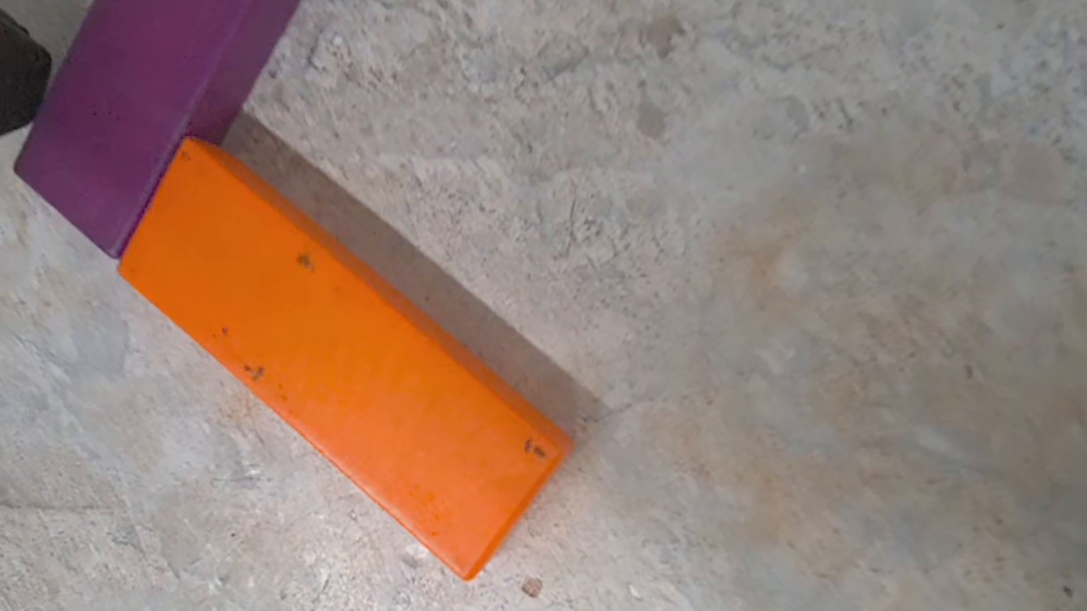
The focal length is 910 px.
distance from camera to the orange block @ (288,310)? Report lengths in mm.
roughly 172 mm

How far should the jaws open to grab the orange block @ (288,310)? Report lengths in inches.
roughly 1.2 in

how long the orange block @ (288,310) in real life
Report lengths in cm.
roughly 9.1 cm

